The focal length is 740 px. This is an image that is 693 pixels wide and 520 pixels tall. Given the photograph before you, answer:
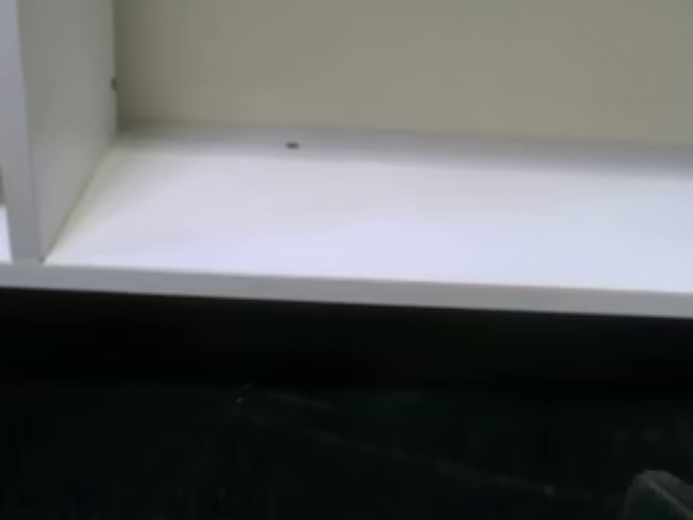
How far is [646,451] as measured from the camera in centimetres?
37.3

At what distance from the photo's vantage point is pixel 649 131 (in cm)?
49.2

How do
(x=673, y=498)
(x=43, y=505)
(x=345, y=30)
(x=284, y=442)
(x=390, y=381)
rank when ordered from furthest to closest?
(x=345, y=30), (x=390, y=381), (x=284, y=442), (x=43, y=505), (x=673, y=498)

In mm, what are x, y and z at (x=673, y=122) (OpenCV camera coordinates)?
(206, -88, 490)

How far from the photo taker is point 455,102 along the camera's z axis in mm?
473

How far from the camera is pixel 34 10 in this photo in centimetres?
27.7

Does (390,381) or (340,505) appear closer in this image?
(340,505)

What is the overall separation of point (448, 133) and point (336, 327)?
0.479ft

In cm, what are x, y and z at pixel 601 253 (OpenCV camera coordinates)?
(11.5, -0.3, 34.8)

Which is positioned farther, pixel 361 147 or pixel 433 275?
pixel 361 147

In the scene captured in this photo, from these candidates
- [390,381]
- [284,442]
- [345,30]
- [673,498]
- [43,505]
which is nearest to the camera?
[673,498]

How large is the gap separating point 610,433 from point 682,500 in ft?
1.02

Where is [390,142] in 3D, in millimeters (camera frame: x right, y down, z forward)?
(26, -73, 461)

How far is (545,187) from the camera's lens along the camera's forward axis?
0.42 m

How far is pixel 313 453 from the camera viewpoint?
1.139ft

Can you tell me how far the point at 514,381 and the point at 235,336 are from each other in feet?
0.51

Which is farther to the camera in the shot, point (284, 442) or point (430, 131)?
point (430, 131)

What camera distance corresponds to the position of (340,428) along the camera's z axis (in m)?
0.36

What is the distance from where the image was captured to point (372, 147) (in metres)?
0.45

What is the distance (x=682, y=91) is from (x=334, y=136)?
21.9 centimetres

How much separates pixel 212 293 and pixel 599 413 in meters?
0.22

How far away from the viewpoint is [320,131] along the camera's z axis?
18.41 inches

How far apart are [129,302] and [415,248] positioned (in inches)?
7.84
